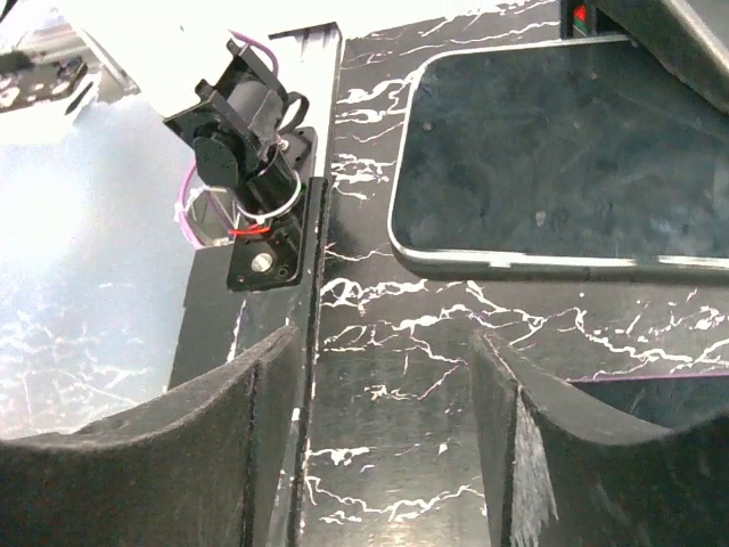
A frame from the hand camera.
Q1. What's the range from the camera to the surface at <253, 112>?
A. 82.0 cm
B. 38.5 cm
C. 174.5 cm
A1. B

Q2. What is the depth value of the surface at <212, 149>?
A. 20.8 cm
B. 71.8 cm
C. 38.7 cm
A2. C

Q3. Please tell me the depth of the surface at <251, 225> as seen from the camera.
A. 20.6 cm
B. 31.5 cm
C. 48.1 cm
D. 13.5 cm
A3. C

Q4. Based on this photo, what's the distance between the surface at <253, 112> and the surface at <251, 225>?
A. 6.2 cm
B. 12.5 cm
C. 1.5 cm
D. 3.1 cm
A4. B

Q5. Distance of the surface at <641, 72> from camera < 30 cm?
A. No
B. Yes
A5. B

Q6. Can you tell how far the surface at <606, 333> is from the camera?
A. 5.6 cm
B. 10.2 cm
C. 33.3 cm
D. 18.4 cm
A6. C

